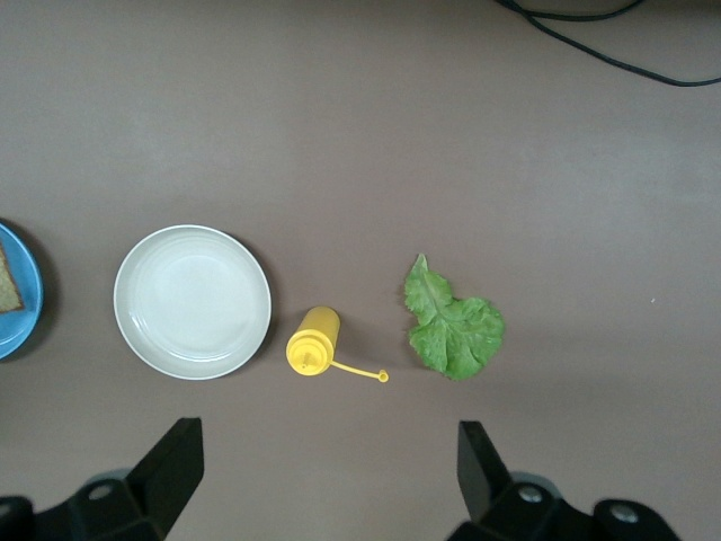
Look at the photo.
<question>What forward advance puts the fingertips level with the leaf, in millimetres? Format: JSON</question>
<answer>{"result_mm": 388}</answer>
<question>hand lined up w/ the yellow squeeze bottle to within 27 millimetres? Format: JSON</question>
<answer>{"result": false}</answer>
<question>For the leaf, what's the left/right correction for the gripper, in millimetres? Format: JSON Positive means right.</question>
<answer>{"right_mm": 134}</answer>
